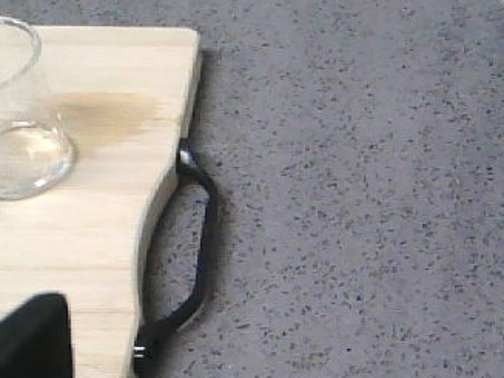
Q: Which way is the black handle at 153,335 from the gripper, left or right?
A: Left.
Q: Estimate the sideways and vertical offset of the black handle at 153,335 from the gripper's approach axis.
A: Left 64 mm, down 93 mm.
